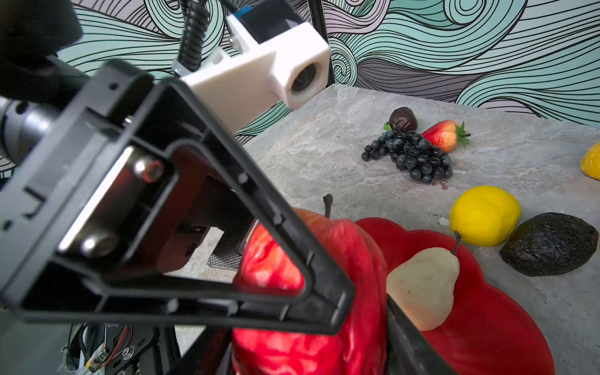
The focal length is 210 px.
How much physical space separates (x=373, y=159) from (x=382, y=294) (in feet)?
1.327

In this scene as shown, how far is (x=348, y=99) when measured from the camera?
669 millimetres

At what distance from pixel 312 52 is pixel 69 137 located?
0.324ft

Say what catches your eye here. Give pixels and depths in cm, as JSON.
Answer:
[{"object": "beige pear", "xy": [422, 285], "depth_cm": 21.5}, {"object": "red apple", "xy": [359, 275], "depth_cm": 7.0}]

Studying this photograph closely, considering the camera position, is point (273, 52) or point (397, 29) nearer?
point (273, 52)

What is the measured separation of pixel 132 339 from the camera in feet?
1.034

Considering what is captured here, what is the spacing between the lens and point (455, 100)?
53.2 centimetres

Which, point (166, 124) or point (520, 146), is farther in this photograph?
point (520, 146)

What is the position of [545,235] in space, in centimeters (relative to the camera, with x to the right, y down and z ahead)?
(25.6, 5.2, 22.7)

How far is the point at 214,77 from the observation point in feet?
0.304

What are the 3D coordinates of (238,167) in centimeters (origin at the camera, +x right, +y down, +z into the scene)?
(-2.1, -0.5, 6.2)

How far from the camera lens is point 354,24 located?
0.632 metres

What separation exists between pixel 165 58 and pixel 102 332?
0.541 metres

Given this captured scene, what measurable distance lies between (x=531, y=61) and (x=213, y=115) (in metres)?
0.596

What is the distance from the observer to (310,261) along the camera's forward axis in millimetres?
64

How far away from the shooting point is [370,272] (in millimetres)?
72

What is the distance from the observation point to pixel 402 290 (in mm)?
225

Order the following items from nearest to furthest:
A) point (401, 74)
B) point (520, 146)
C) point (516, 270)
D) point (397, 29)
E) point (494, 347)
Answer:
point (494, 347) < point (516, 270) < point (520, 146) < point (397, 29) < point (401, 74)
